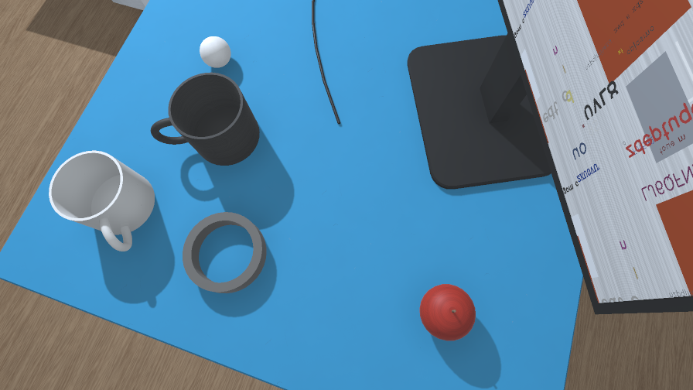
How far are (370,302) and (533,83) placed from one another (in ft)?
0.98

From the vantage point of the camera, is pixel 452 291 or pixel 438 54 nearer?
pixel 452 291

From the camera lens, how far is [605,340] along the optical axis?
1.33 meters

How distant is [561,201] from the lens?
0.37 meters

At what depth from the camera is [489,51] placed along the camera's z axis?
1.885ft

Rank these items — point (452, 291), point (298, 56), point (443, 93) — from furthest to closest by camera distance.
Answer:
1. point (298, 56)
2. point (443, 93)
3. point (452, 291)

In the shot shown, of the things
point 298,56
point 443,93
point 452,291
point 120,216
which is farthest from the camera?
point 298,56

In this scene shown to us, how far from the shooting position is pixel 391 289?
19.26 inches

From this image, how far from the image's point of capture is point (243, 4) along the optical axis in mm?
628

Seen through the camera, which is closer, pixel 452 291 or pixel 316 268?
pixel 452 291

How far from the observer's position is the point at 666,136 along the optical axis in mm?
242

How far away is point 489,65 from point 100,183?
560mm

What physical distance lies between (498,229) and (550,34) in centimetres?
24.2

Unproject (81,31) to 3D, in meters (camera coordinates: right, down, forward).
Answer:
(-1.183, -0.730, 1.788)

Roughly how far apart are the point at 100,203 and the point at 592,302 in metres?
0.57

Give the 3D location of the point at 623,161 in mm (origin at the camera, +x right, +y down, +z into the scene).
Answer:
(194, -24, 281)

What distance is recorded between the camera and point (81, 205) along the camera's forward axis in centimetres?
51.1

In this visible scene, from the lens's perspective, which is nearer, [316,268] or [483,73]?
[316,268]

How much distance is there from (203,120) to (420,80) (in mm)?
311

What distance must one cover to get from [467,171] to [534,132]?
10.8 centimetres

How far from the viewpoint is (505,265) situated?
0.49 meters

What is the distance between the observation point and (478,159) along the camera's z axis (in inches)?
20.68

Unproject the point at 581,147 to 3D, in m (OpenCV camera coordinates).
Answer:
(0.192, -0.039, 0.328)
